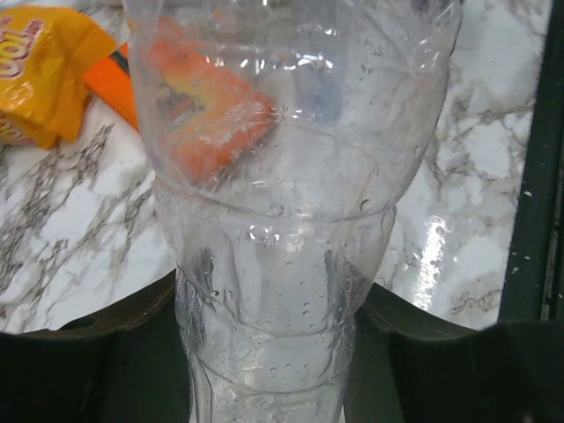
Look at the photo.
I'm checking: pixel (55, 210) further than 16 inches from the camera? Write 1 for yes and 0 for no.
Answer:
0
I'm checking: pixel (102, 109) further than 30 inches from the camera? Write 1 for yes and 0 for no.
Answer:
0
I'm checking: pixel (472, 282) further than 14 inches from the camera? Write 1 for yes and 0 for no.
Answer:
0
